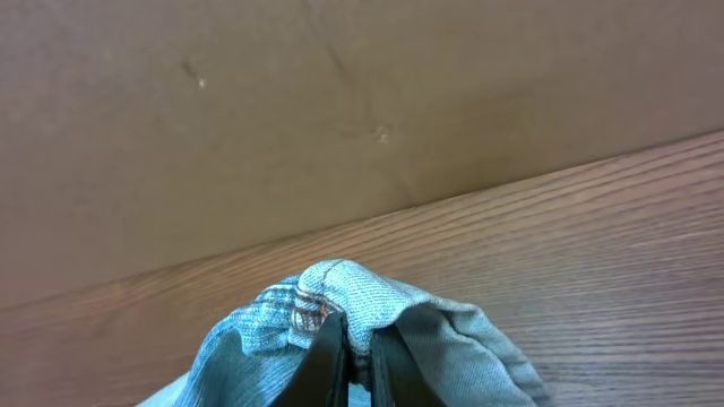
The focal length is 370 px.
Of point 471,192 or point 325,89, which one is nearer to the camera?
point 325,89

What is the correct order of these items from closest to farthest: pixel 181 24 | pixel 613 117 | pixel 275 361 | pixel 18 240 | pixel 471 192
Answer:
1. pixel 275 361
2. pixel 181 24
3. pixel 613 117
4. pixel 471 192
5. pixel 18 240

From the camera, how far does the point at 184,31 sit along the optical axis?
0.237 meters

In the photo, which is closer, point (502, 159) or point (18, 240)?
point (502, 159)

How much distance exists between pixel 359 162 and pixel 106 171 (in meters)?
0.238

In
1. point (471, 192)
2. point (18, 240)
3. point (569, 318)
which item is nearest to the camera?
point (569, 318)

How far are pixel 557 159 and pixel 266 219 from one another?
0.299 metres

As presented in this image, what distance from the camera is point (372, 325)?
9.0 cm

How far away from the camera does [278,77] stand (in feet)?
0.873

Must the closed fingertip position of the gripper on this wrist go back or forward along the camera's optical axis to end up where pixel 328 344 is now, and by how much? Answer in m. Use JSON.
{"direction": "back", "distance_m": 0.020}

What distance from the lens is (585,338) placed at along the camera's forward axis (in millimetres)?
256

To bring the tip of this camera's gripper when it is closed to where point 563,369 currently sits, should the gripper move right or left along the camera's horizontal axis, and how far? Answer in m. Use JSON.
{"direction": "right", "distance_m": 0.143}

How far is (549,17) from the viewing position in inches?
9.20

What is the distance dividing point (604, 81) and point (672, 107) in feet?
0.228

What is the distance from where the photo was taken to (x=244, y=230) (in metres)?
0.425

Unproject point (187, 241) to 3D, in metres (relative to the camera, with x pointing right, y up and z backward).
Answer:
(-0.208, -0.048, -0.444)

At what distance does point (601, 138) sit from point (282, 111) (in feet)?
0.885

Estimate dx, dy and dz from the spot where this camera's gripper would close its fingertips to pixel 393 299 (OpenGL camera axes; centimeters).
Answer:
(1.0, 0.8, -0.5)

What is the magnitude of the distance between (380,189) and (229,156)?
5.74 inches

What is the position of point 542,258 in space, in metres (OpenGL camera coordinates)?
(0.149, -0.046, -0.297)

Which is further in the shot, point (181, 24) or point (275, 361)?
point (181, 24)

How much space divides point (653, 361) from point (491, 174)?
18.4 cm

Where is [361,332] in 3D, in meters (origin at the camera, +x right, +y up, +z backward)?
(0.001, -0.032, -0.091)

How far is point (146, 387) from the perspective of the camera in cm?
40.8

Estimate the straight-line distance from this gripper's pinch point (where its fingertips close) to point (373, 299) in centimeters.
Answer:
1.1

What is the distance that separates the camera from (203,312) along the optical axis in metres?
0.431

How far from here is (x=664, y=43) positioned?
248mm
